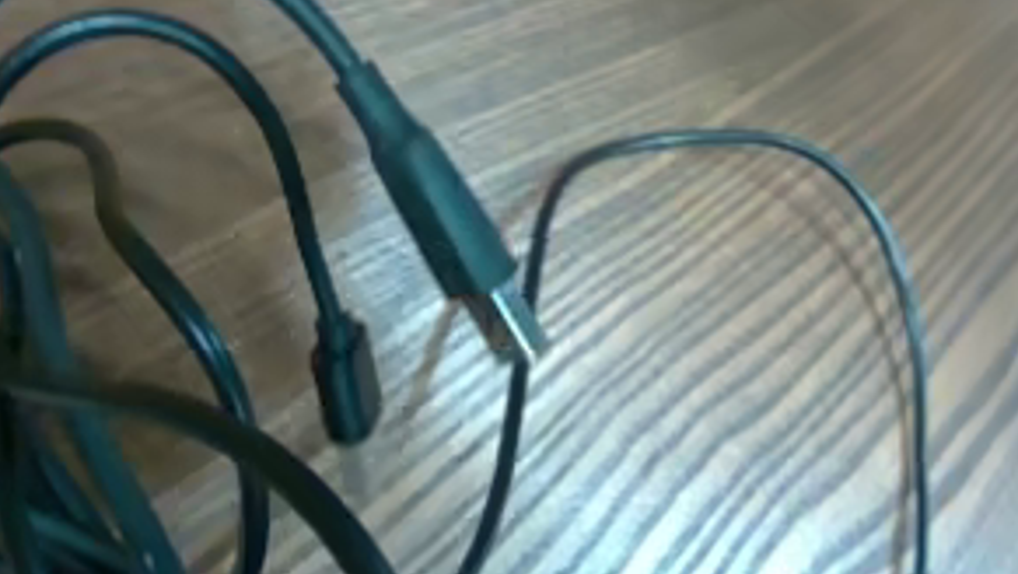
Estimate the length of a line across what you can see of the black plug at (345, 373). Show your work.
True size ≈ 2.3 cm
Edges: (336, 324), (359, 441)
Size in pixels = √((359 − 336)² + (441 − 324)²) = 119 px
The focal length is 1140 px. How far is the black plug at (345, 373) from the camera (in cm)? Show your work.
Distance = focal length × true size ÷ size in pixels = 1140 × 2.3 ÷ 119 = 22.0 cm
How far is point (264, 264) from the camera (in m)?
0.223
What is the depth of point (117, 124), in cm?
21.1
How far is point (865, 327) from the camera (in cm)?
34.3
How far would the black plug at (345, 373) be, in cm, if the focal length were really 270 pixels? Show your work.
Distance = focal length × true size ÷ size in pixels = 270 × 2.3 ÷ 119 = 5.2 cm
